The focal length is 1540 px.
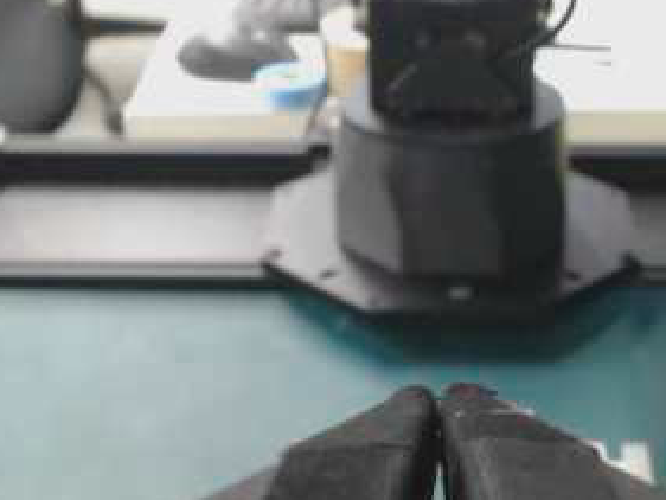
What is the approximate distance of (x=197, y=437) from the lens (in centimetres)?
67.2

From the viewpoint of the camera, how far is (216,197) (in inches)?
35.05

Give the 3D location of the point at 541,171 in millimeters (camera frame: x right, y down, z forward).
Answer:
(92, -35, 684)

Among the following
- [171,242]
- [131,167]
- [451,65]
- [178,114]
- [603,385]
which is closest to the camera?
[451,65]

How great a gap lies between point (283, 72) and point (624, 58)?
0.251 meters

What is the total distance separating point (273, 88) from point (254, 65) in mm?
64

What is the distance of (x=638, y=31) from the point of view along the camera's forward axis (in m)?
1.172

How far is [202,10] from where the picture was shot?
1.230m

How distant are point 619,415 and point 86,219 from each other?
33.8cm

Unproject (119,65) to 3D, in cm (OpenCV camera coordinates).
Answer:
(-39.9, -34.6, 299.7)

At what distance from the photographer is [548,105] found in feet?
2.249

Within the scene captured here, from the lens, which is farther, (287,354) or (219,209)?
(219,209)

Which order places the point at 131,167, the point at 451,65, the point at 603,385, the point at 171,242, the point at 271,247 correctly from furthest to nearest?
the point at 131,167, the point at 171,242, the point at 271,247, the point at 603,385, the point at 451,65

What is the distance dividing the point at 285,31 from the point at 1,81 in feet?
1.695

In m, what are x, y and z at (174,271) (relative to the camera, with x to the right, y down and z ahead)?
(-0.080, 0.011, 0.796)

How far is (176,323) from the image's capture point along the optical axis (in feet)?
2.492

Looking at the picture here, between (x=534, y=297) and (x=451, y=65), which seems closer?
(x=451, y=65)

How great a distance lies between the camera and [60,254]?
0.827m

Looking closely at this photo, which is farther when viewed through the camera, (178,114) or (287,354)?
(178,114)

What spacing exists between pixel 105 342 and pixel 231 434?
0.103 m

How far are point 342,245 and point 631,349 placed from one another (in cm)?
14.7

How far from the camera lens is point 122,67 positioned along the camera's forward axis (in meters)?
2.982

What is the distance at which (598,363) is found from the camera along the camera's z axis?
2.336ft
